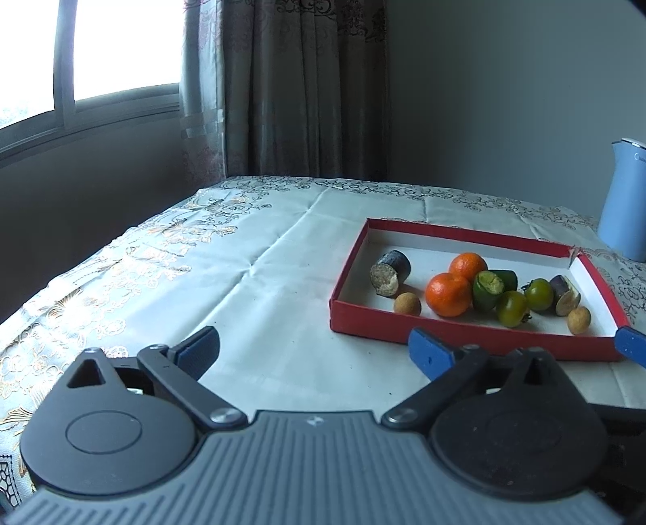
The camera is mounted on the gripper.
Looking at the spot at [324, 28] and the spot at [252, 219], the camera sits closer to the spot at [252, 219].
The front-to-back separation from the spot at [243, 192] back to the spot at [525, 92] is 20.6 centimeters.
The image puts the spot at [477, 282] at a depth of 24.1 centimeters.
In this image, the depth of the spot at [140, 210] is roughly 78.6 centimeters.
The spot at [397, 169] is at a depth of 134.1 centimeters.
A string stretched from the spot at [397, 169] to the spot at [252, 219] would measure 104.8 centimeters.
